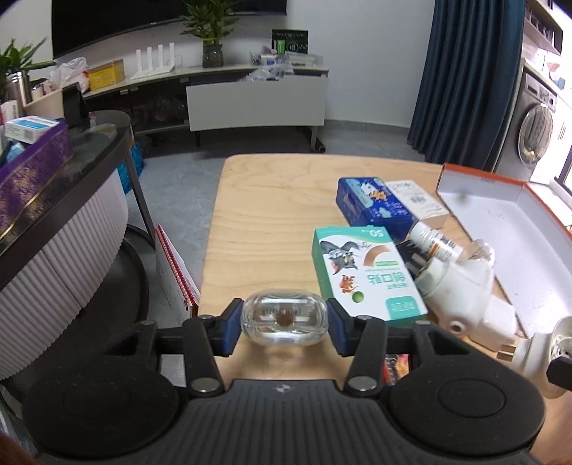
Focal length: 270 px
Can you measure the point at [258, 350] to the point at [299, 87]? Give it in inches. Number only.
43.6
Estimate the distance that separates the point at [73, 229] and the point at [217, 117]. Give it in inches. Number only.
35.3
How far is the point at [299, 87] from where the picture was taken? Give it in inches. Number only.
39.1
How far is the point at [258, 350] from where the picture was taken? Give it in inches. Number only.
7.2
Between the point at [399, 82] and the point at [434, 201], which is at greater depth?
point at [399, 82]
